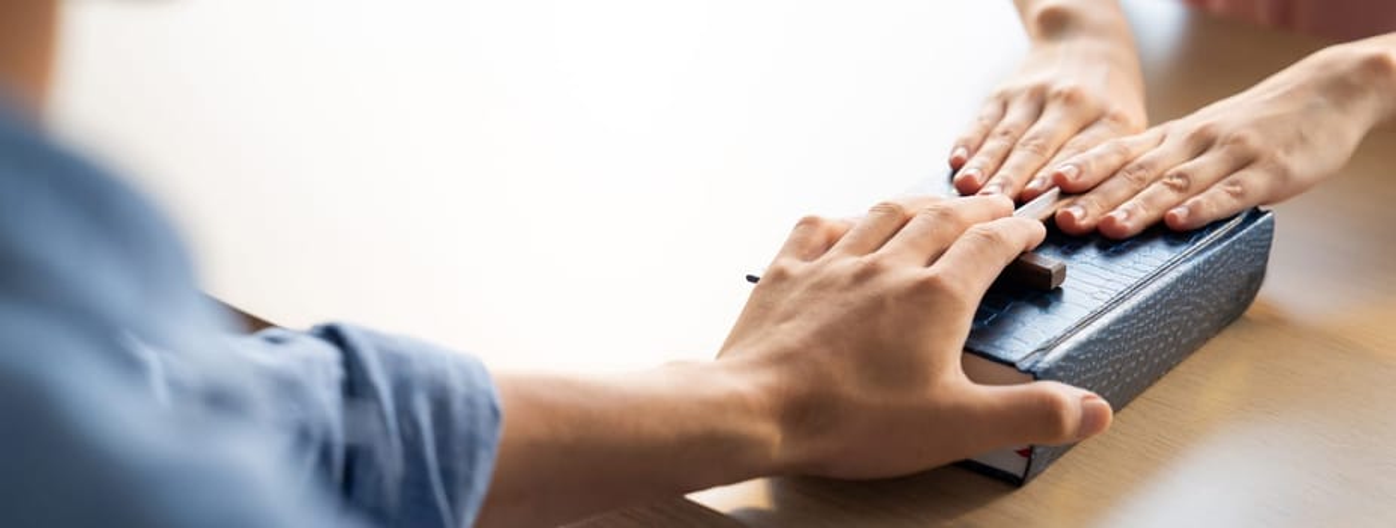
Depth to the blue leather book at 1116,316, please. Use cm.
123 centimeters.

